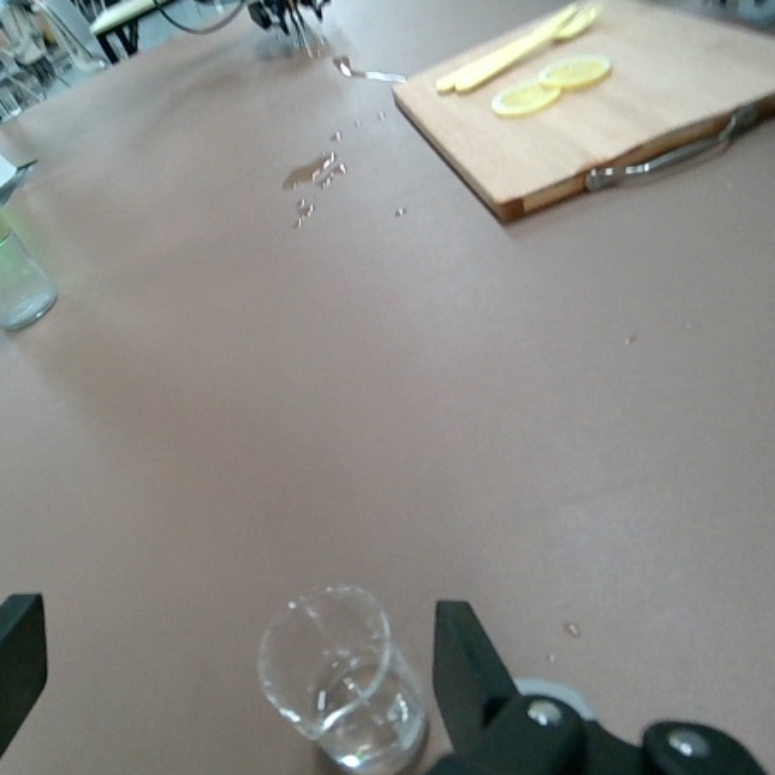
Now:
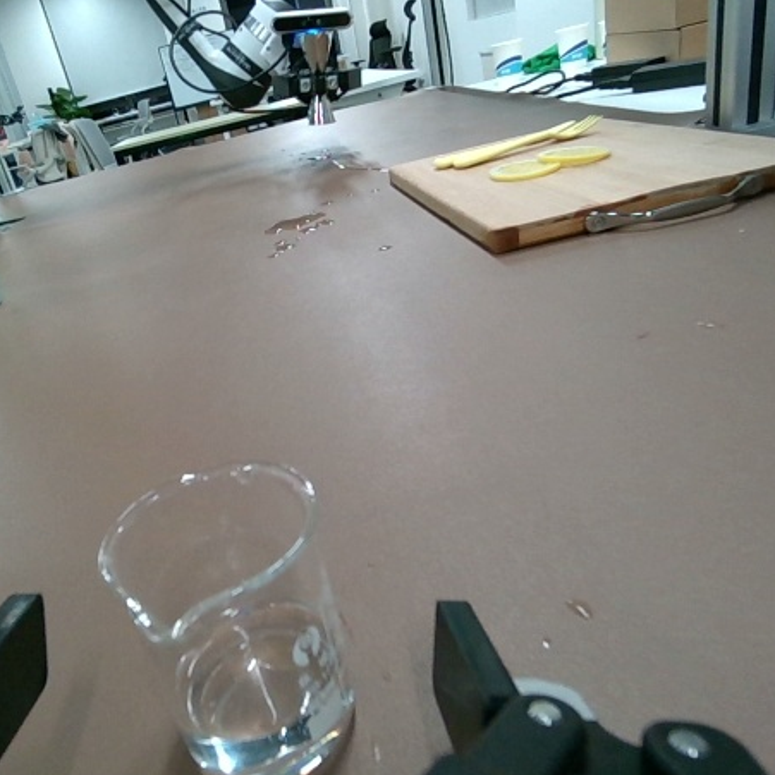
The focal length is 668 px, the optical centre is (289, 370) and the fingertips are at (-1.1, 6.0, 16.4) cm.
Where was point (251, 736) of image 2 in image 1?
[367, 745]
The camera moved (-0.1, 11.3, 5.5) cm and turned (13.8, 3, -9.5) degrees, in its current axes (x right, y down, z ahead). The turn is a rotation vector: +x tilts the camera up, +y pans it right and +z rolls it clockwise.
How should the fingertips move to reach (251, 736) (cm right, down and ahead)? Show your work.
Same point in image 1: (367, 745)
Lens distortion: small
Without the rotation = (367, 745) rotated by (-13.8, -3, 9.5) degrees = (253, 1000)
Shift in y = 1000 - 736 = 264 px
Pixels from centre = 1000 - 370 = 630 px
Depth = (focal length · move down - pixels from centre · move ahead) / shift = (668 · 11.3 - 630 · 5.5) / 264 = (7548.4 - 3465) / 264 = 4083.4 / 264 = 15.5 cm
Right of the camera = (x - centre x) · depth / focal length = (251 - 289) · 15.5 / 668 = -0.9 cm
Down from the camera = (y - centre y) · depth / focal length = (736 - 370) · 15.5 / 668 = 8.5 cm
Offset = (right, down, depth) - fingertips = (-0.9, 8.5, 15.5) - (-1.1, 6.0, 16.4) = (0.2, 2.5, -0.9) cm
Would closing now pinch that exact spot? no
